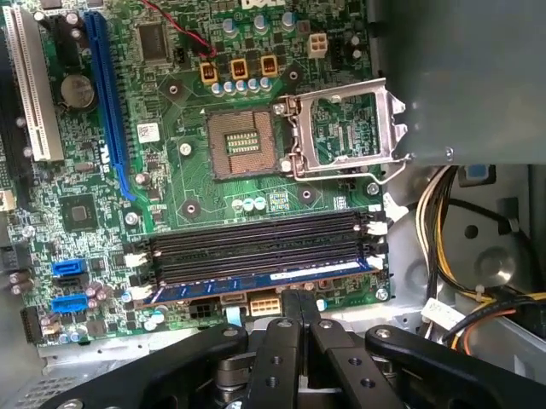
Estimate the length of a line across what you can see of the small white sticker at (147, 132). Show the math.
Real size ≈ 1.3 cm
Opposite edges: (137, 133), (159, 131)
Size in pixels = √((159 − 137)² + (133 − 131)²) = 22 px
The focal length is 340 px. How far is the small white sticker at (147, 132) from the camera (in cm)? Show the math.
Depth = focal length × real size / size in pixels = 340 × 1.3 / 22 = 20.1 cm
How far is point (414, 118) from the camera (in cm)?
18.0
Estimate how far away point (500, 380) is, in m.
0.081
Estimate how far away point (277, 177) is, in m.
0.216
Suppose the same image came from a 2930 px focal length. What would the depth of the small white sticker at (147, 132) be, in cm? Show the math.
Depth = focal length × real size / size in pixels = 2930 × 1.3 / 22 = 173.1 cm
